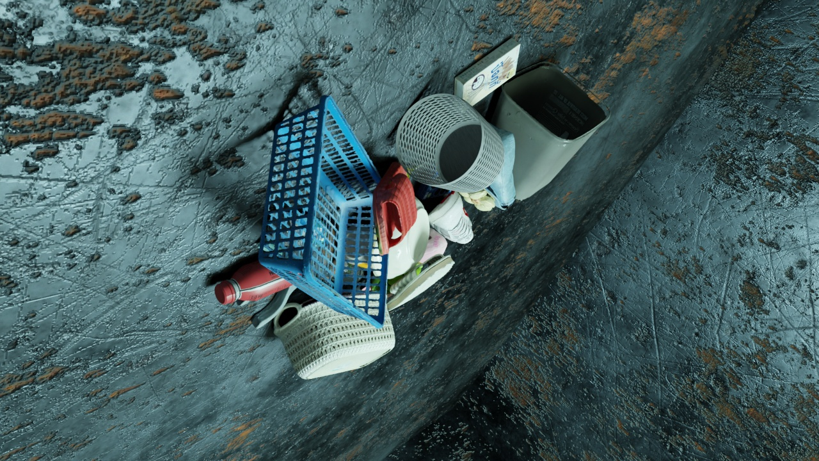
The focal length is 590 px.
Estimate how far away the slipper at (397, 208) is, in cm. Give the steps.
Edges: (396, 162), (382, 254)
Real size parallel to the image plane ≈ 16.2 cm
Apparent size = √((396 - 382)² + (254 - 162)²) = 93 px
Distance = focal length × real size / apparent size = 590 × 16.2 / 93 = 102.8 cm
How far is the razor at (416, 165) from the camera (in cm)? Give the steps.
Edges: (399, 161), (431, 161)
Real size parallel to the image plane ≈ 6.4 cm
Apparent size = 431 - 399 = 32 px
Distance = focal length × real size / apparent size = 590 × 6.4 / 32 = 118.0 cm
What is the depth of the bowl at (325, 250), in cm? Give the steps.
Edges: (333, 225), (334, 282)
Real size parallel to the image plane ≈ 10.2 cm
Apparent size = √((334 - 333)² + (282 - 225)²) = 57 px
Distance = focal length × real size / apparent size = 590 × 10.2 / 57 = 105.6 cm
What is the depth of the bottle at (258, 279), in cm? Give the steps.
Edges: (217, 299), (278, 275)
Real size parallel to the image plane ≈ 11.1 cm
Apparent size = √((278 - 217)² + (299 - 275)²) = 66 px
Distance = focal length × real size / apparent size = 590 × 11.1 / 66 = 99.2 cm
